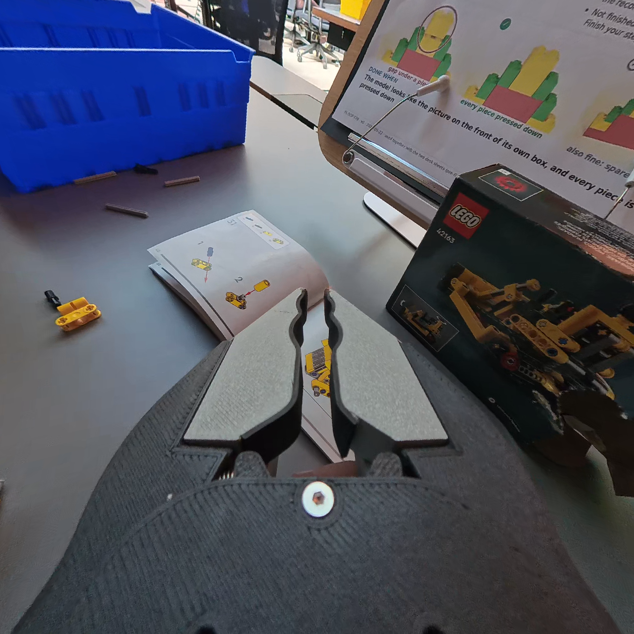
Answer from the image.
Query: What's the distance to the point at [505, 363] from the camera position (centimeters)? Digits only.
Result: 17.2
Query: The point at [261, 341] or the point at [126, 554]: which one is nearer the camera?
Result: point at [126, 554]
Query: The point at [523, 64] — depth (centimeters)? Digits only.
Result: 19.0
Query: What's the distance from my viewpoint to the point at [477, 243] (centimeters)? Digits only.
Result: 15.4
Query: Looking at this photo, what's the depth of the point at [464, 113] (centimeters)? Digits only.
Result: 21.3
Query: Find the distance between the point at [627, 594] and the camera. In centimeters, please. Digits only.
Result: 14.6
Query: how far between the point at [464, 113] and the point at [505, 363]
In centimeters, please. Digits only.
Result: 19.7
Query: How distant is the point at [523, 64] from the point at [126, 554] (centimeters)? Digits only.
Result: 31.8
